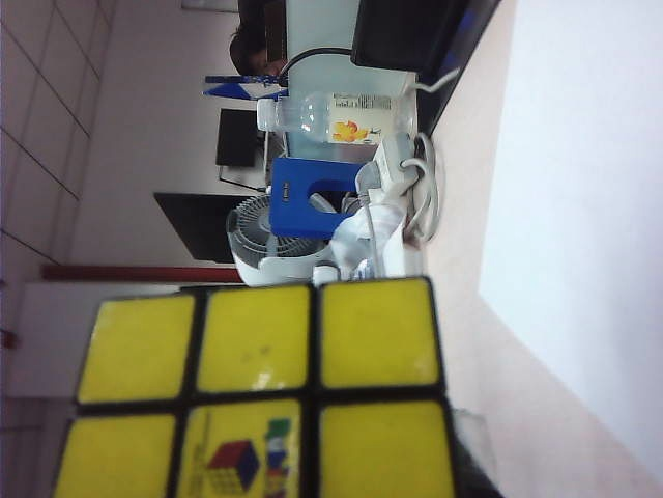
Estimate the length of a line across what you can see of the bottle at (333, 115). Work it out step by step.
True size ≈ 6.2 cm
Endpoints: (332, 143), (335, 93)
Apparent size = sqrt((335 - 332)^2 + (143 - 93)^2) = 50 px
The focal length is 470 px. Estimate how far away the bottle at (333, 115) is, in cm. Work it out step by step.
Distance from the camera = focal length * true size / apparent size = 470 * 6.2 / 50 = 58.3 cm
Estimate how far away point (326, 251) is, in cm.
93.1
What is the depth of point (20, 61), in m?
2.985
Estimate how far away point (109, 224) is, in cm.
362.8
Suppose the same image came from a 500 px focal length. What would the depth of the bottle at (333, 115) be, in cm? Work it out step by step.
Distance from the camera = focal length * true size / apparent size = 500 * 6.2 / 50 = 62.0 cm
